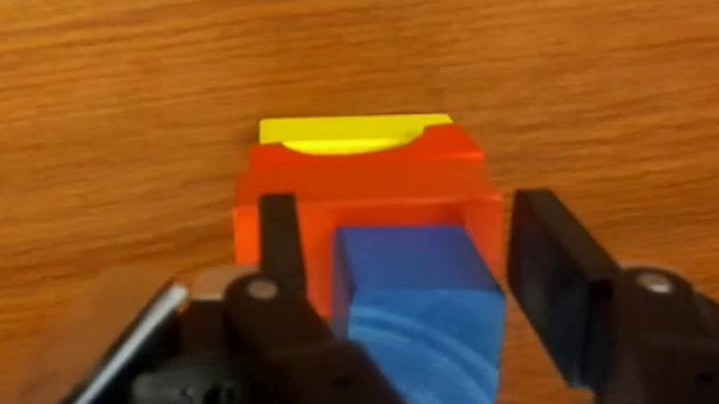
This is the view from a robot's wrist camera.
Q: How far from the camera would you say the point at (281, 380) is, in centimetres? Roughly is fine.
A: 10
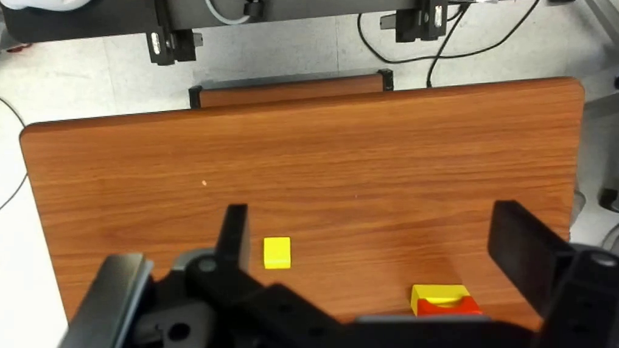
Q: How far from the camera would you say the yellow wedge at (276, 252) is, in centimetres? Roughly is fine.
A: 52
